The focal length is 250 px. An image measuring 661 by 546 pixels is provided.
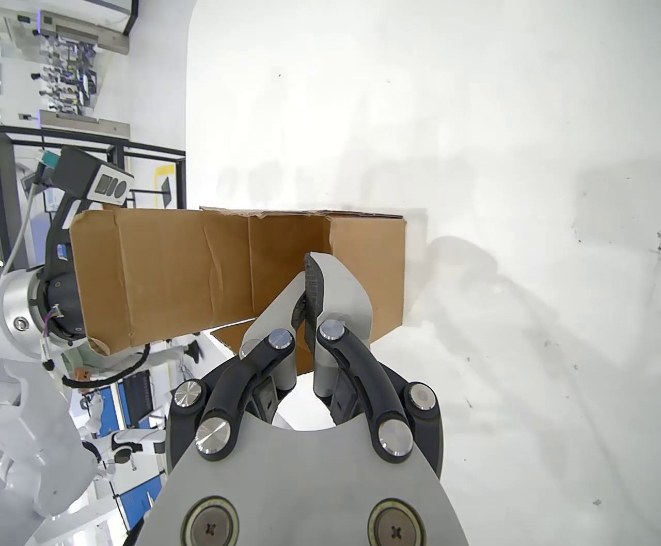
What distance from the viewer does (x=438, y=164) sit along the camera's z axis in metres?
0.160

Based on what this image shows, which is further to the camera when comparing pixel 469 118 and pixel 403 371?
pixel 403 371

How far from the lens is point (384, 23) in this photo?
172 mm

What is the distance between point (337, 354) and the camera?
8.0 cm

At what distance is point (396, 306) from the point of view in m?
0.184

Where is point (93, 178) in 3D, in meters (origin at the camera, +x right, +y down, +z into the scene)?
(-0.177, -0.074, 0.193)

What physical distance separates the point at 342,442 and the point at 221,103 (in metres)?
0.428

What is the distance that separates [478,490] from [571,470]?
64mm

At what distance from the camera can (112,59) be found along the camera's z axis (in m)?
3.510

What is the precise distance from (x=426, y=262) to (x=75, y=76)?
5.841 meters

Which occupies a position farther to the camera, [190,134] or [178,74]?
[178,74]

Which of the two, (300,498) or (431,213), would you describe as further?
(431,213)

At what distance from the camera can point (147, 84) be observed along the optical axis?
281.4 cm

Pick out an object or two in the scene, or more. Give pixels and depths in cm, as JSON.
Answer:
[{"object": "small black label", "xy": [111, 187], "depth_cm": 21.4}]

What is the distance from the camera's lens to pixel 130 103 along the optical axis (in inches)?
130.27

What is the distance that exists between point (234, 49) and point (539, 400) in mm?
471

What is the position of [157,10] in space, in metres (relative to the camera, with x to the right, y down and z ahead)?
(-1.667, -2.767, 2.406)

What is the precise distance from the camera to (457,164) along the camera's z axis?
15.2cm
